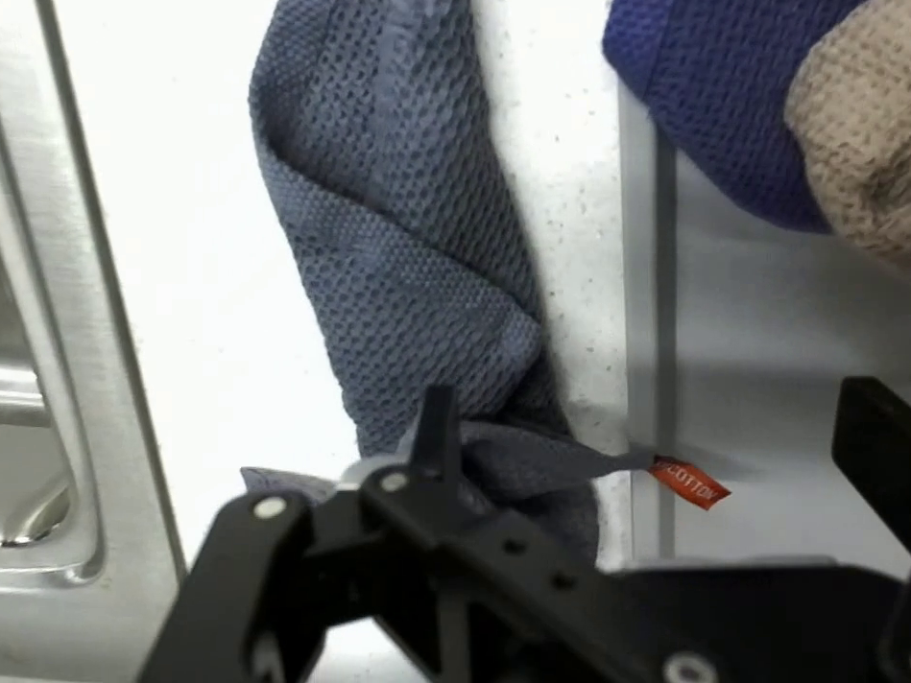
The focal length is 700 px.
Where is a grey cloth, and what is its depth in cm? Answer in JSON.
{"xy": [388, 190], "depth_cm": 23.7}
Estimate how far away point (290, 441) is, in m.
0.316
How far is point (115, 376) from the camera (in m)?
0.304
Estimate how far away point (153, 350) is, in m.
0.299
